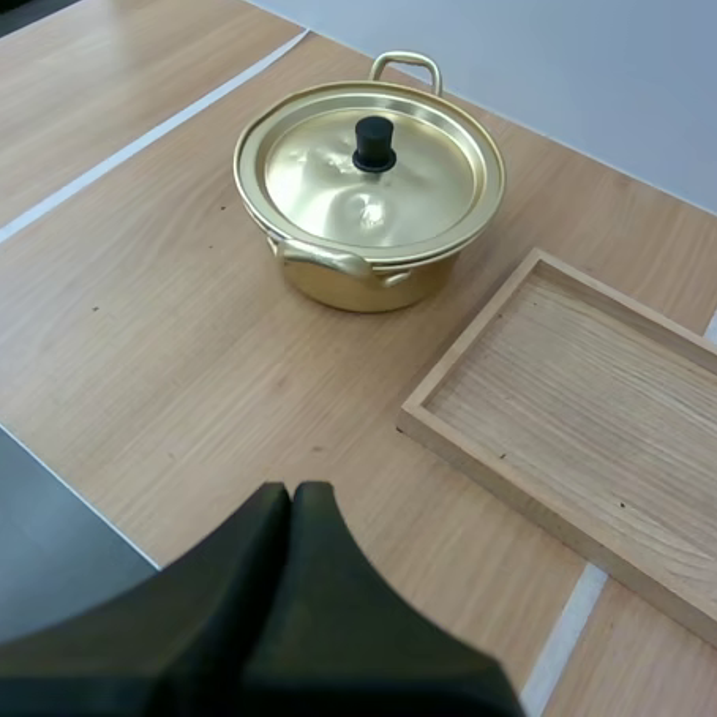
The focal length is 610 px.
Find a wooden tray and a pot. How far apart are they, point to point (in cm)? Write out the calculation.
Wooden tray: pixel (646, 433), depth ≈ 35.8 cm
Pot: pixel (368, 195), depth ≈ 36.7 cm
Difference in the image plane ≈ 21.6 cm
Depth difference = 36.7 - 35.8 = 0.9 cm
Total distance = sqrt(difference in the image plane^2 + depth difference^2) = sqrt(21.6^2 + 0.9^2) = 21.6 cm
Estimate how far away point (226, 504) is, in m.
0.333
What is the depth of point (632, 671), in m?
0.294
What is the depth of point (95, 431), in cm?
35.4
